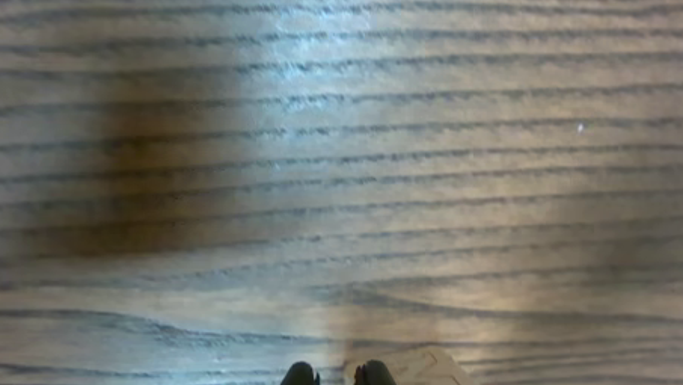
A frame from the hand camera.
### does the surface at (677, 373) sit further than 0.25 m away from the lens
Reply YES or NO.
NO

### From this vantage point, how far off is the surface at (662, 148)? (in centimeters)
Along the camera's viewing axis, the surface at (662, 148) is 15.4 cm out.

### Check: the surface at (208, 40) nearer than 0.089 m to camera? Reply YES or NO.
NO

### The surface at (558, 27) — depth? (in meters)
The depth of the surface at (558, 27) is 0.137 m.

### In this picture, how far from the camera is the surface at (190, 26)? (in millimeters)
The surface at (190, 26) sits 112 mm from the camera.

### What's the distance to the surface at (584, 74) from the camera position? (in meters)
The z-distance from the camera to the surface at (584, 74) is 0.142 m.

